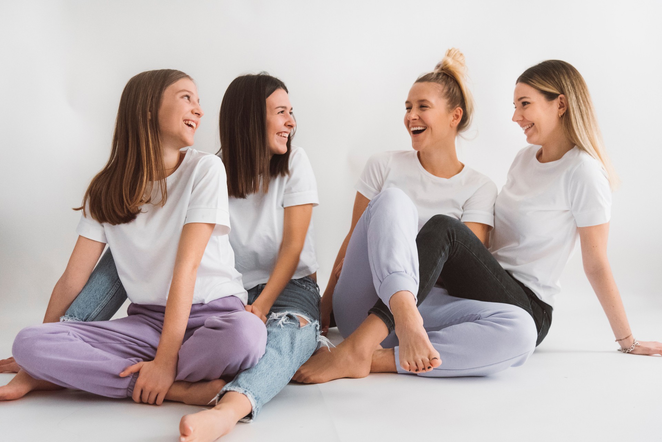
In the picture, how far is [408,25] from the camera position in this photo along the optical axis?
2.45 metres

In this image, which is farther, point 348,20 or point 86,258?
point 348,20

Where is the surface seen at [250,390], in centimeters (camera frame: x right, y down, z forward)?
(-16, 34, 110)

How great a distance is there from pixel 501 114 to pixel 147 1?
63.8 inches

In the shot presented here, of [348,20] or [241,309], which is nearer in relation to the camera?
[241,309]

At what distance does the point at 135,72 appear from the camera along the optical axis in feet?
7.41

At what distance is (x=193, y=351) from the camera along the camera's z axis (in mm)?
1193

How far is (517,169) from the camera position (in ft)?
6.05

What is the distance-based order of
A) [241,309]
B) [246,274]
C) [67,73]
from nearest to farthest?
[241,309]
[246,274]
[67,73]

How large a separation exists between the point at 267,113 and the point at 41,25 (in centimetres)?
117

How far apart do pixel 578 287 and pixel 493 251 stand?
1.00 meters

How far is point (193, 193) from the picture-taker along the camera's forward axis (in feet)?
4.50

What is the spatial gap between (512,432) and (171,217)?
3.03 ft

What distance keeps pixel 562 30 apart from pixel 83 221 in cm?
221

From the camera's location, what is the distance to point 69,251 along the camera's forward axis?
2232 mm

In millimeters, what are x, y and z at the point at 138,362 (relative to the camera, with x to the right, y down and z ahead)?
(-430, 316, 1214)

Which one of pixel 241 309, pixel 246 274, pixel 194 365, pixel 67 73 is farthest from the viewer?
pixel 67 73

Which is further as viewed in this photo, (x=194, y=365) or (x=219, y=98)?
(x=219, y=98)

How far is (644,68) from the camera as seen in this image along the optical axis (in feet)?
8.38

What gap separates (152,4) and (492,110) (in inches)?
61.1

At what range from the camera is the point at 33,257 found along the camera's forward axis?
7.19 feet

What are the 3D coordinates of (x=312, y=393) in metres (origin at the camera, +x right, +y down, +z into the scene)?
(-0.04, 0.41, 1.28)

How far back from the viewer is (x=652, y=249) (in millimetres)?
2543
